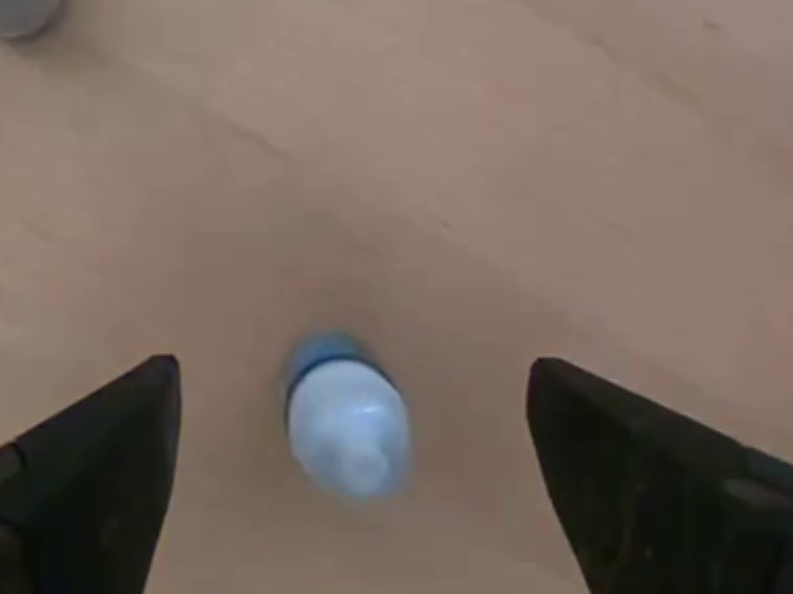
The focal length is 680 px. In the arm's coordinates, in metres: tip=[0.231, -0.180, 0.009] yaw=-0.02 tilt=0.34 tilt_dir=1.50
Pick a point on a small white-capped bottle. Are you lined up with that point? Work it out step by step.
Small white-capped bottle: at (346, 415)
Where the gripper would land: (365, 401)
Gap right in the image ~ -0.005 m
Gap up in the image ~ 0.001 m
Image right, in the arm's axes = (cos(yaw), sin(yaw)) = (cos(-0.02), sin(-0.02)) = (1.000, -0.020)
Image up, in the arm's axes = (-sin(yaw), cos(yaw)) = (0.020, 1.000)
Move = gap right * image right + gap up * image up = -0.005 * (1.000, -0.020) + 0.001 * (0.020, 1.000) = (-0.005, 0.001) m
Goal = tip + move = (0.231, -0.180) + (-0.005, 0.001) = (0.226, -0.179) m
Length of the move = sqrt((-0.005)**2 + 0.001**2) = 0.005 m
Lined up (within 0.02 m)? 0.005 < 0.02, so yes
